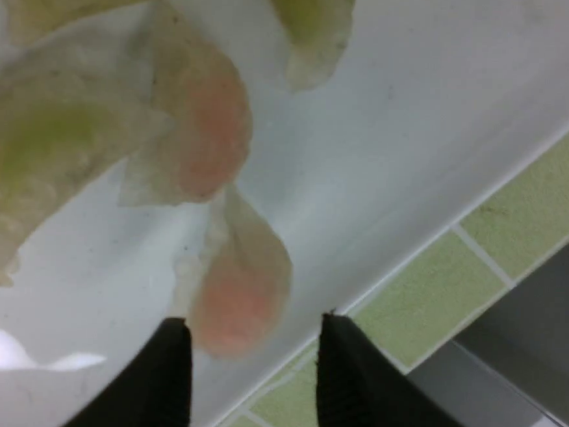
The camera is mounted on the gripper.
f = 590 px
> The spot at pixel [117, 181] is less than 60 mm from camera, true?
no
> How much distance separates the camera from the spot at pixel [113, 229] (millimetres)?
about 148 mm
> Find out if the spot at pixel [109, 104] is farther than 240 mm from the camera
no
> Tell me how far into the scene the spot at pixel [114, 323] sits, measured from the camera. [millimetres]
about 162 mm
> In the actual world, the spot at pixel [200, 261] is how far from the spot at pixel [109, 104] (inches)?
about 2.0 in
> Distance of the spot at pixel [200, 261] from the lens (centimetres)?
about 15.4 cm
